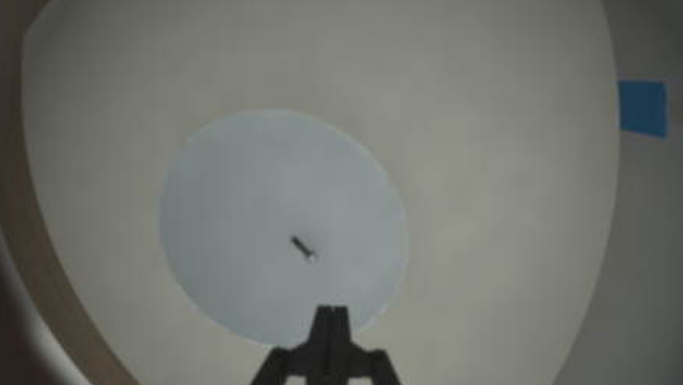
| end effector to the spot at column 460, row 169 axial | 0.099 m. |
| the bolt seen at column 305, row 250 lateral offset relative to the gripper | Left 0.029 m. |
| the bowl seen at column 270, row 201 side relative to gripper (left/right) | Left. |
| the spot at column 492, row 196 in-plane gripper correction | Right 0.139 m, up 0.039 m. |
| lateral and vertical fingertip move to the spot at column 382, row 2 | Right 0.035 m, up 0.201 m. |
| sideways and up-down end effector shift to the spot at column 460, row 169 | Right 0.102 m, up 0.062 m. |
| fingertips to the bolt seen at column 305, row 250 along approach axis | 0.089 m. |
| Camera frame vertical offset sign from the gripper axis for the bowl seen at column 270, row 201 | Up. |
